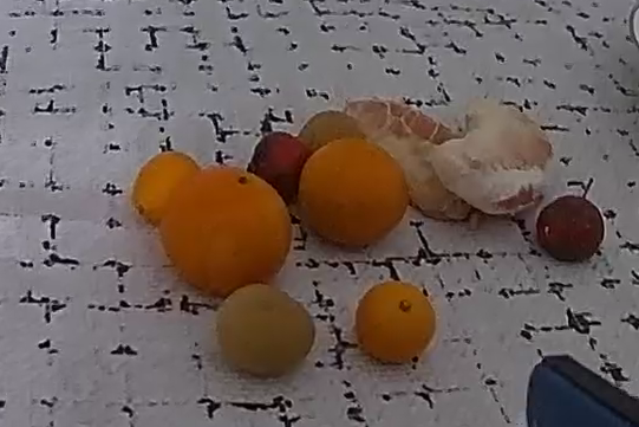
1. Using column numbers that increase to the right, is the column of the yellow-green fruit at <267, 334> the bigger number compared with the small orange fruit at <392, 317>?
no
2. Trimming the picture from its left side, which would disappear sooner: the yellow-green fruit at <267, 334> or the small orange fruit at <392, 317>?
the yellow-green fruit
